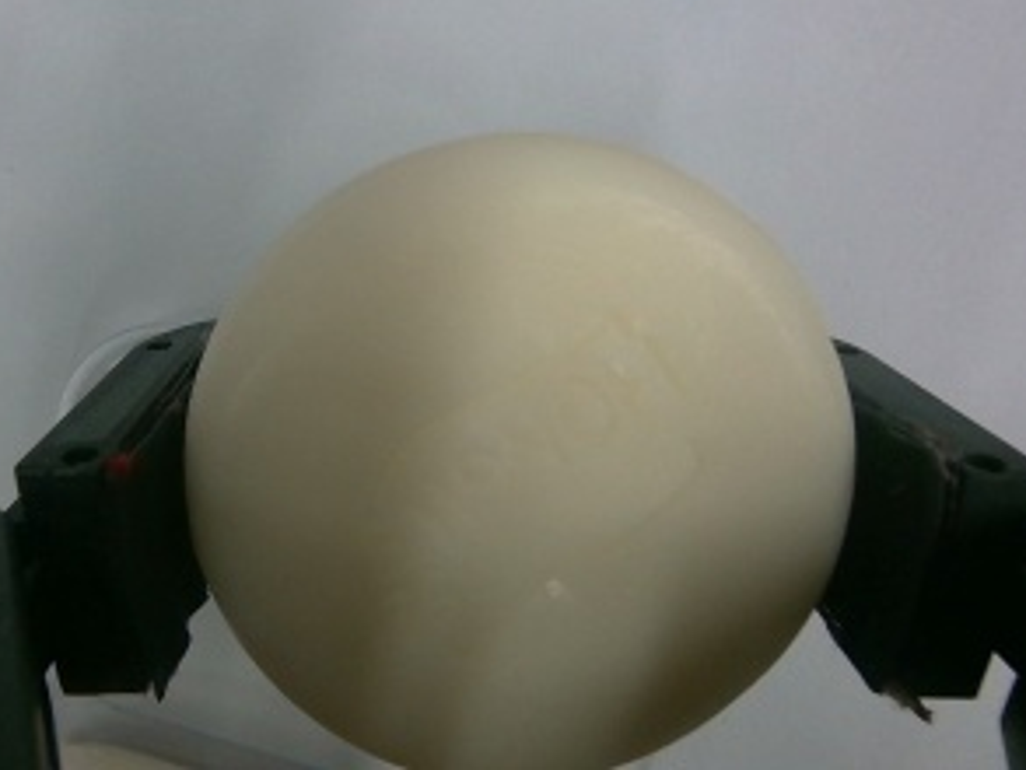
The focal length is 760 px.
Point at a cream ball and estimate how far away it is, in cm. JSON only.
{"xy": [520, 428], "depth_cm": 6.7}
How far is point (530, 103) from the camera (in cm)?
15.0
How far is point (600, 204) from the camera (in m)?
0.068
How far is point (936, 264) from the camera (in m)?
0.151
